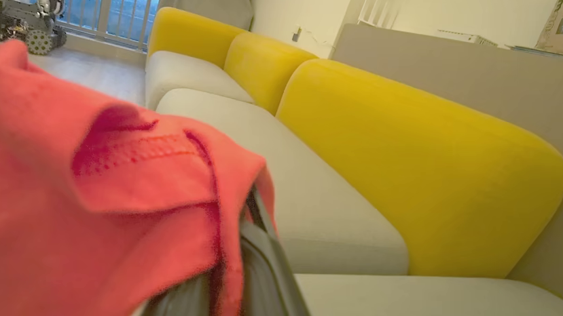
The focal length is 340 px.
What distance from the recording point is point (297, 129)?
61.06 inches

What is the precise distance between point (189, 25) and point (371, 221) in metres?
2.24

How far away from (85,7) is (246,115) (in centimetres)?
285.6

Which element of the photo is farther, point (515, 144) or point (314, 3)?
point (314, 3)

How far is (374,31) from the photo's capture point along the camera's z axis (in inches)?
66.04

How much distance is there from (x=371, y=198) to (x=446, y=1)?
122.0cm

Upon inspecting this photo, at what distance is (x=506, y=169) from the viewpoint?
83.1cm

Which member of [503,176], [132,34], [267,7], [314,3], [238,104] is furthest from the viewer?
[132,34]

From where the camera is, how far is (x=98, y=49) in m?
3.05

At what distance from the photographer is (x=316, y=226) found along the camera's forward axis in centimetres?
79.7

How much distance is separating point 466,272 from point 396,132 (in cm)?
39.2

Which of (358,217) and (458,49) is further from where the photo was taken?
(458,49)

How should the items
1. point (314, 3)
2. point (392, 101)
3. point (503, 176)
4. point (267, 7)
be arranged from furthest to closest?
1. point (267, 7)
2. point (314, 3)
3. point (392, 101)
4. point (503, 176)

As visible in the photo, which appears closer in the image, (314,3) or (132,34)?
(314,3)

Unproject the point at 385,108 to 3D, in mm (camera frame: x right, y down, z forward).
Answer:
(322, -159, 1129)

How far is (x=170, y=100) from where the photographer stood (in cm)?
140.4

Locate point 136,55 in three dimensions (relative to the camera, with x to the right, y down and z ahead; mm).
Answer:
(-1469, -1033, 3200)

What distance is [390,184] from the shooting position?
103.6 centimetres

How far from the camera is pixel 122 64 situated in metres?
3.04

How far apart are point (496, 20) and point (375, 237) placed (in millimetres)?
1199

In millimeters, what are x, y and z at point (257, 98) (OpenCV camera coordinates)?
(-141, -340, 1944)

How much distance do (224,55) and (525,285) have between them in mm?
2380

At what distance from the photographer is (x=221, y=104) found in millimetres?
1439
